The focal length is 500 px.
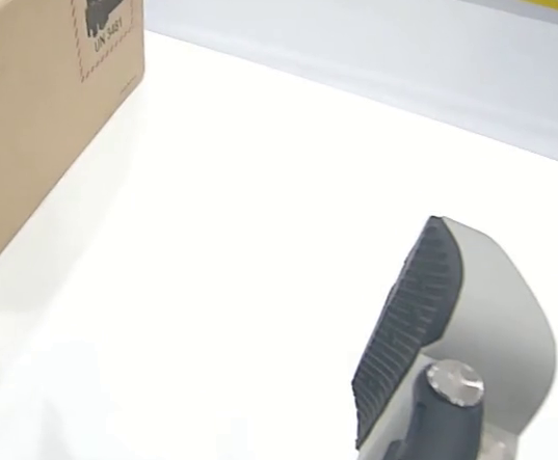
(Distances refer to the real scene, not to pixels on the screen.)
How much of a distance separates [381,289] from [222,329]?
12.5 cm

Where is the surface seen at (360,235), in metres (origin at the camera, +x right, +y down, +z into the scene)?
(0.060, 0.010, 0.424)

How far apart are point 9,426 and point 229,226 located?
0.206 meters

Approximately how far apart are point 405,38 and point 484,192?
1467 mm

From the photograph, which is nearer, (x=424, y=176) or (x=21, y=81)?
(x=21, y=81)

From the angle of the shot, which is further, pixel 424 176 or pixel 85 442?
pixel 424 176

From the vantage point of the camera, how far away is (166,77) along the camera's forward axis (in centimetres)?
50.1

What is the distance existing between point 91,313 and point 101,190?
4.34 inches

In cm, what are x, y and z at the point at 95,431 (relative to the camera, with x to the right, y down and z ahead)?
(-11.3, 12.6, 29.8)

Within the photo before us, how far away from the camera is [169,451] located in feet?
0.992

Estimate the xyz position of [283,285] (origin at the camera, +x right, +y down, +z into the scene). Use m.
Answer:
(-0.001, 0.046, 0.383)

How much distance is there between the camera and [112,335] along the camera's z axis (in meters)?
0.333

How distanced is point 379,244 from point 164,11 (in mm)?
1537

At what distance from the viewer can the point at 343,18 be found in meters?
1.809

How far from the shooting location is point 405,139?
1.651 feet

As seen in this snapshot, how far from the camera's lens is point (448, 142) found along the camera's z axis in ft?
1.677

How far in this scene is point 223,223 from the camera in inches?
15.93

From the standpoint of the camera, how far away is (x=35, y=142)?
34.7 cm

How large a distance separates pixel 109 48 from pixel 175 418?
11.65 inches

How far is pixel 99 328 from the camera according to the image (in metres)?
0.334

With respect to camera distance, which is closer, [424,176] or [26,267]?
[26,267]
